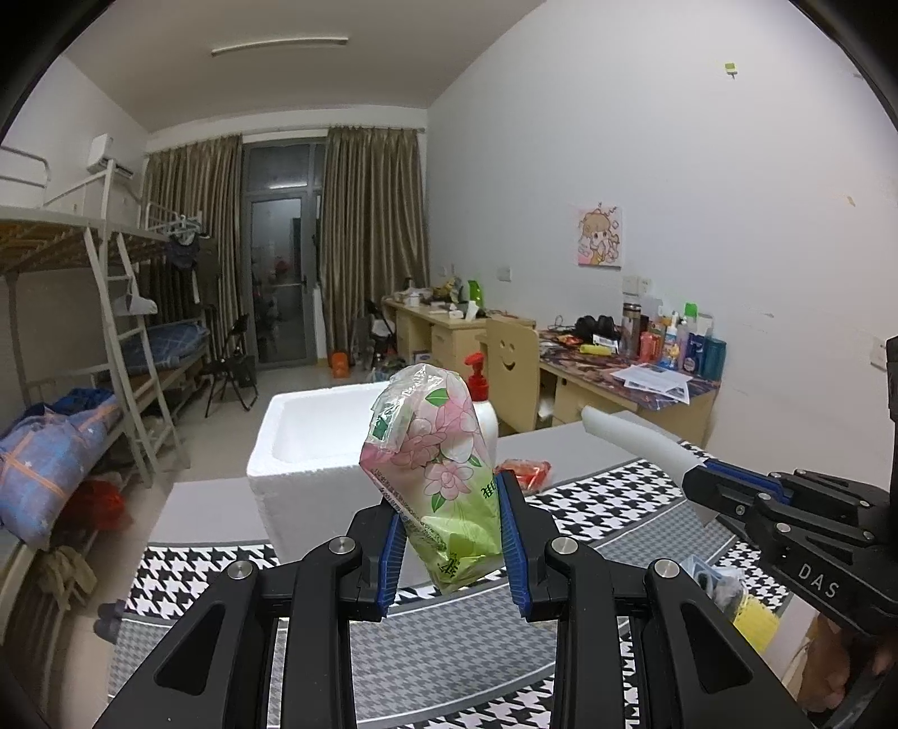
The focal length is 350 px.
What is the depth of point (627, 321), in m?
1.235
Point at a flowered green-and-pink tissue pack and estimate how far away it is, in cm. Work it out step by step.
Pixel: (425, 456)
Opposite edges: (383, 494), (489, 459)
Span in the image = √((489 − 383)² + (494 − 459)²) = 112 px
Physical span ≈ 3.4 cm
Distance from the camera = focal length × physical span ÷ span in the image = 350 × 3.4 ÷ 112 = 10.6 cm
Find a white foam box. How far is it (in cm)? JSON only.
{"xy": [310, 484], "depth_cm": 22.9}
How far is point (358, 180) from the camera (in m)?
3.182
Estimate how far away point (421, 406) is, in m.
0.101
